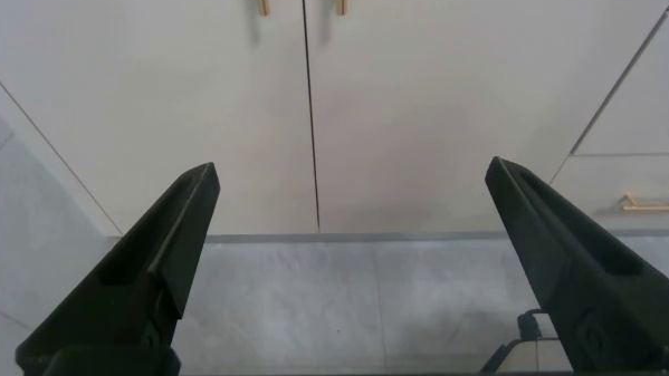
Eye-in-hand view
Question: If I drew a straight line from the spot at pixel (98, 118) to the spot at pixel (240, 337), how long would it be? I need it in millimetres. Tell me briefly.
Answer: distance from the spot at pixel (98, 118) to the spot at pixel (240, 337) is roughly 445 millimetres

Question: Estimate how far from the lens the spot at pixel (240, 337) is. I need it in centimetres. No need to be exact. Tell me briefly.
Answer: The spot at pixel (240, 337) has a depth from the camera of 68 centimetres.

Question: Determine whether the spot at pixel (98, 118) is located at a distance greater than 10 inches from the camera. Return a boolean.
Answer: true

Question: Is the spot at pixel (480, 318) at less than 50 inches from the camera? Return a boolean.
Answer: true

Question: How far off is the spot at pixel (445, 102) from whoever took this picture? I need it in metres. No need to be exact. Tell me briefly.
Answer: The distance from the camera to the spot at pixel (445, 102) is 0.47 metres.

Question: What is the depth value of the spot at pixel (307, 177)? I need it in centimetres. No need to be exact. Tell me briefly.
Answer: The estimated depth of the spot at pixel (307, 177) from the camera is 58 centimetres.

